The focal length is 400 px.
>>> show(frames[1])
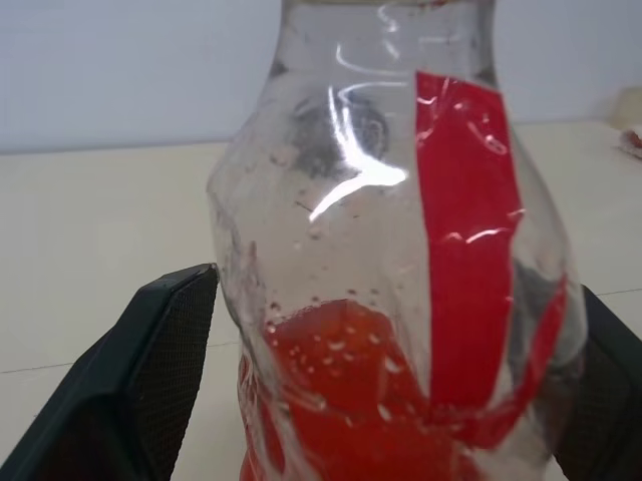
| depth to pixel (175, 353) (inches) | 2.8 |
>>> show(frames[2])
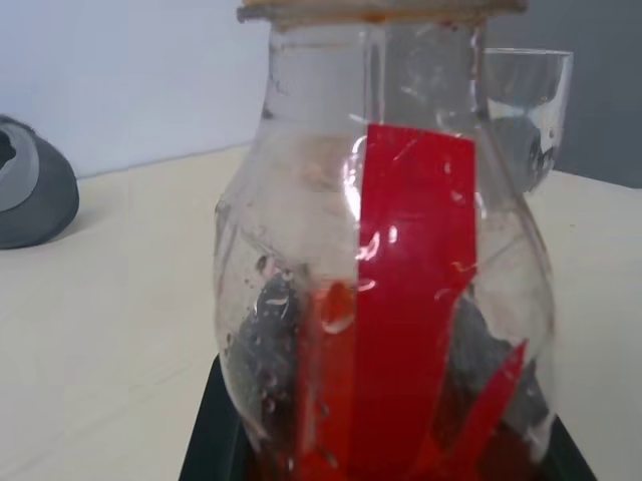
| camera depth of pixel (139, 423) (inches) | 7.8 |
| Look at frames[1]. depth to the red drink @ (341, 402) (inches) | 2.5 |
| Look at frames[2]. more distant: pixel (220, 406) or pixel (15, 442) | pixel (15, 442) |
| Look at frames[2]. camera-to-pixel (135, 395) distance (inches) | 8.4 |
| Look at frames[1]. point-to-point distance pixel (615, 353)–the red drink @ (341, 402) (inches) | 1.8 |
